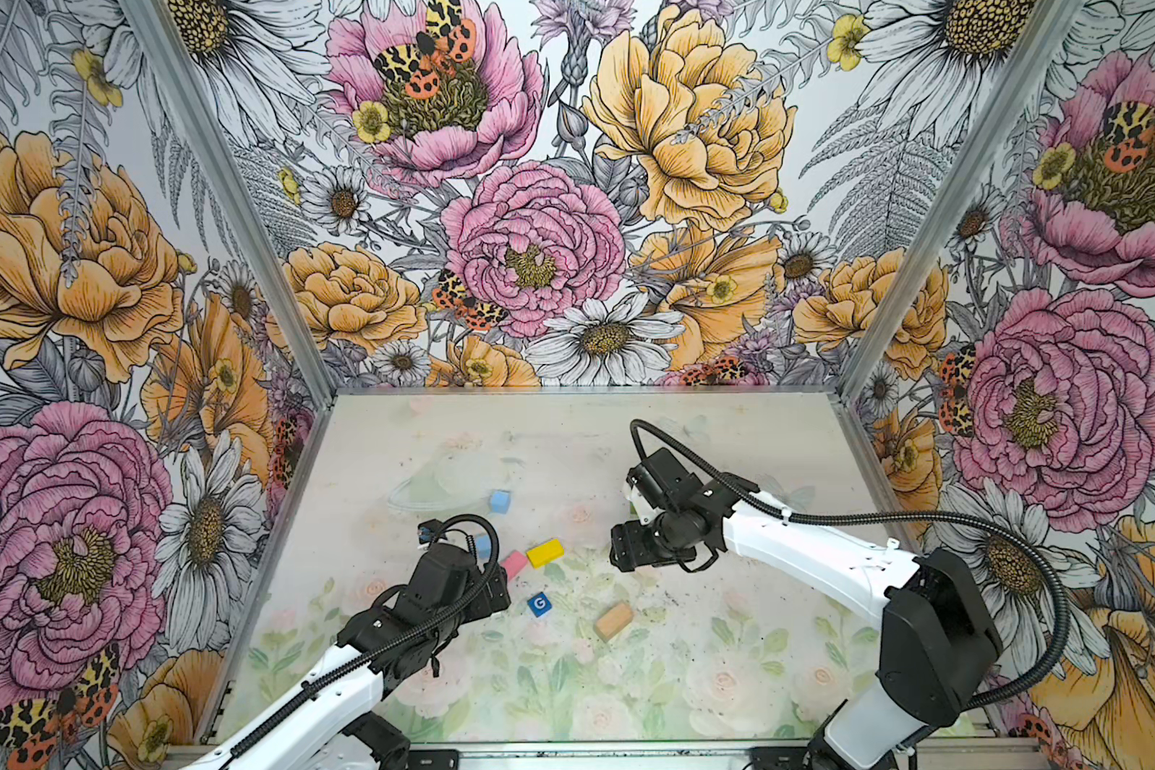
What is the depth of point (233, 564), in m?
0.94
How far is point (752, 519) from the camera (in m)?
0.58
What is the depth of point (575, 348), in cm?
119.2
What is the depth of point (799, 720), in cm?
80.7
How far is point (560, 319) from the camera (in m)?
1.13
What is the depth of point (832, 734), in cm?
64.3
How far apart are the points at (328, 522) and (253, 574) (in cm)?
15.8
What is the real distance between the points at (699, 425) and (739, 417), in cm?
8.9
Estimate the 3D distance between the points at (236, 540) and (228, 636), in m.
0.16
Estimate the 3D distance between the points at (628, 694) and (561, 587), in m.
0.20
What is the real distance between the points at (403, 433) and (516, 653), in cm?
53.5
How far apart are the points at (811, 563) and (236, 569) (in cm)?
90.9
